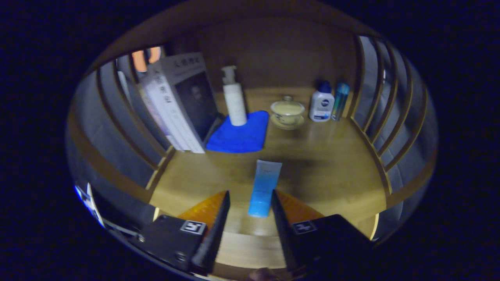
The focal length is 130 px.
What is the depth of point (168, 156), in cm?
27.2
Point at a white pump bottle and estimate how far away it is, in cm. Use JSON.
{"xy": [234, 97], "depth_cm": 28.3}
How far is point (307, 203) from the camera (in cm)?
16.6
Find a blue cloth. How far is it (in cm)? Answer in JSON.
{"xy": [240, 134], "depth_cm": 29.6}
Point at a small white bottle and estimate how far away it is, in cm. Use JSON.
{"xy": [322, 104], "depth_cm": 27.2}
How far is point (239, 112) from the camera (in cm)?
30.8
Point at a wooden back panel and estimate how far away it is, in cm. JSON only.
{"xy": [281, 58], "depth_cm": 23.0}
